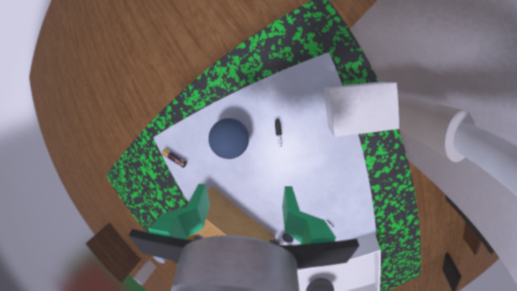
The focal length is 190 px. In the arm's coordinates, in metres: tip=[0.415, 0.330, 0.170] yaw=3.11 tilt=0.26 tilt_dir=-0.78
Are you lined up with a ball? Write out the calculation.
Ball: pixel (229, 138)
Where the gripper would land: (273, 136)
Error right in the picture ≈ -0.049 m
Error up in the picture ≈ 0.009 m
Picture right, in the arm's axes = (cos(yaw), sin(yaw)) = (cos(3.11), sin(3.11)) = (-1.000, 0.032)
Picture up, in the arm's axes = (-sin(yaw), cos(yaw)) = (-0.032, -1.000)
Move = error right × picture right + error up × picture up = -0.049 × (-1.000, 0.032) + 0.009 × (-0.032, -1.000) = (0.049, -0.011) m
Target = tip + move = (0.415, 0.330) + (0.049, -0.011) = (0.464, 0.319) m
Distance to move = √(0.049² + (-0.011)²) = 0.050 m
Lined up (within 0.02 m)? 0.050 ≥ 0.02, so no
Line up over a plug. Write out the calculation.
Plug: pixel (278, 130)
Where the gripper would land: (273, 136)
Error right in the picture ≈ 0.007 m
Error up in the picture ≈ 0.012 m
Picture right, in the arm's axes = (cos(yaw), sin(yaw)) = (cos(3.11), sin(3.11)) = (-1.000, 0.032)
Picture up, in the arm's axes = (-sin(yaw), cos(yaw)) = (-0.032, -1.000)
Move = error right × picture right + error up × picture up = 0.007 × (-1.000, 0.032) + 0.012 × (-0.032, -1.000) = (-0.007, -0.012) m
Target = tip + move = (0.415, 0.330) + (-0.007, -0.012) = (0.408, 0.318) m
Distance to move = √((-0.007)² + (-0.012)²) = 0.014 m
Lined up already (within 0.02 m)? 0.014 < 0.02, so yes
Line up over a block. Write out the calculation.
Block: pixel (362, 108)
Where the gripper would land: (273, 136)
Error right in the picture ≈ 0.105 m
Error up in the picture ≈ 0.056 m
Picture right, in the arm's axes = (cos(yaw), sin(yaw)) = (cos(3.11), sin(3.11)) = (-1.000, 0.032)
Picture up, in the arm's axes = (-sin(yaw), cos(yaw)) = (-0.032, -1.000)
Move = error right × picture right + error up × picture up = 0.105 × (-1.000, 0.032) + 0.056 × (-0.032, -1.000) = (-0.107, -0.053) m
Target = tip + move = (0.415, 0.330) + (-0.107, -0.053) = (0.308, 0.277) m
Distance to move = √((-0.107)² + (-0.053)²) = 0.119 m
Lined up already (within 0.02 m)? 0.119 ≥ 0.02, so no
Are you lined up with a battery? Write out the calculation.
Battery: pixel (174, 158)
Where the gripper would land: (273, 136)
Error right in the picture ≈ -0.170 m
Error up in the picture ≈ -0.045 m
Picture right, in the arm's axes = (cos(yaw), sin(yaw)) = (cos(3.11), sin(3.11)) = (-1.000, 0.032)
Picture up, in the arm's axes = (-sin(yaw), cos(yaw)) = (-0.032, -1.000)
Move = error right × picture right + error up × picture up = -0.170 × (-1.000, 0.032) + (-0.045) × (-0.032, -1.000) = (0.171, 0.040) m
Target = tip + move = (0.415, 0.330) + (0.171, 0.040) = (0.586, 0.370) m
Distance to move = √(0.171² + 0.040²) = 0.176 m
Lined up (within 0.02 m)? 0.176 ≥ 0.02, so no
